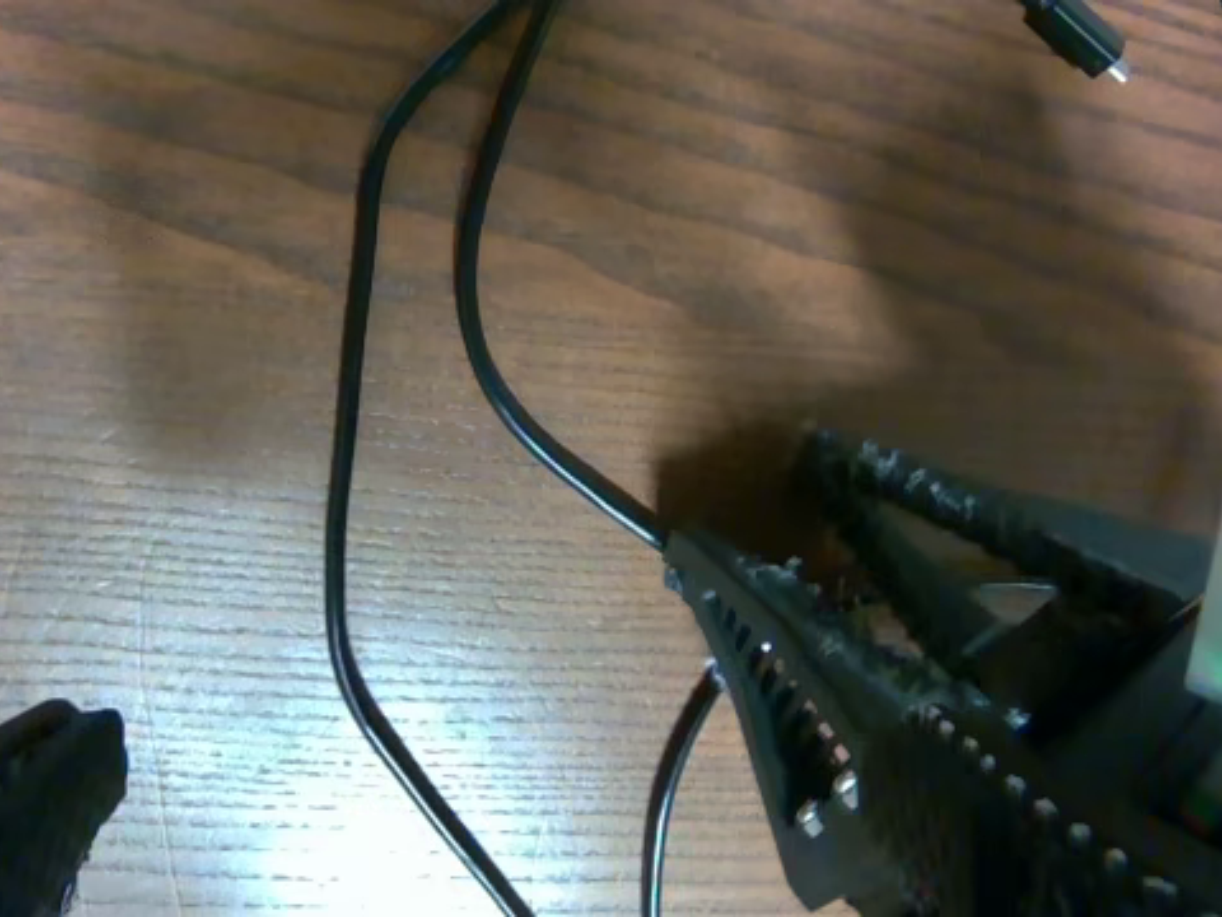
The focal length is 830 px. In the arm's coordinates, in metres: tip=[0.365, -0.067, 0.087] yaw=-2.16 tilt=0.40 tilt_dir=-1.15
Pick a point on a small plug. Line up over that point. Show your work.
Small plug: at (1098, 42)
Spot straight below the gripper: (399, 560)
Offset right in the image ≈ 0.166 m
Offset up in the image ≈ 0.122 m
Image right, in the arm's axes = (cos(yaw), sin(yaw)) = (cos(-2.16), sin(-2.16)) = (-0.556, -0.831)
Image up, in the arm's axes = (-sin(yaw), cos(yaw)) = (0.831, -0.556)
Move = offset right · image right + offset up · image up = 0.166 · (-0.556, -0.831) + 0.122 · (0.831, -0.556) = (0.009, -0.206) m
New position = tip + move = (0.365, -0.067) + (0.009, -0.206) = (0.374, -0.273) m
Length of the move = √(0.009² + (-0.206)²) = 0.206 m
Lined up before moving (within 0.02 m)? 0.206 ≥ 0.02, so no
